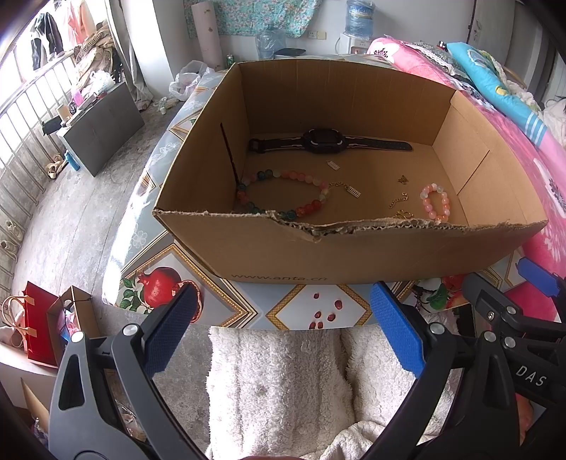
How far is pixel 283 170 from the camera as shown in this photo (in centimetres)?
23.8

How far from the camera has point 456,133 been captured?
20.6 cm

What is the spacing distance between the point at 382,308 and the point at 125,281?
24.1 centimetres

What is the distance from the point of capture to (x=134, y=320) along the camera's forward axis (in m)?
0.59

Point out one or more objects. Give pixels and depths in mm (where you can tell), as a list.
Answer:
- table [301, 308]: 173 mm
- chain [398, 200]
- large multicoloured bead bracelet [283, 195]
- black watch [324, 141]: 255 mm
- grey cabinet [103, 127]
- tag [333, 165]: 249 mm

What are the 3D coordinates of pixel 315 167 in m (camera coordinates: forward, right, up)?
(0.249, 0.036, 0.068)

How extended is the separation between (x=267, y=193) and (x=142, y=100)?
1.93 metres

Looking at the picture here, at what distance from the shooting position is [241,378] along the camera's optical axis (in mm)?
168

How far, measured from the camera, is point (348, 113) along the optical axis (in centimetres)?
25.1

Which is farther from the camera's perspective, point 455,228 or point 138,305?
point 138,305

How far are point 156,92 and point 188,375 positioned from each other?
1975 millimetres

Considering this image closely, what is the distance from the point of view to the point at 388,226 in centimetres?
8.5

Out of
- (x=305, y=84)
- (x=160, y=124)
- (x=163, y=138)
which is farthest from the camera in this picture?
(x=160, y=124)

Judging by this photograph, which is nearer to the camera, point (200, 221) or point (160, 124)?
point (200, 221)

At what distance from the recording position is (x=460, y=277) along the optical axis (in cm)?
17.1

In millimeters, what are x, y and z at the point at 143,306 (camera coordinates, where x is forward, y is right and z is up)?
(172, -140, -80)

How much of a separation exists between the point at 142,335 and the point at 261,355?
0.14 meters

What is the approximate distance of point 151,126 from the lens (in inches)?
46.85
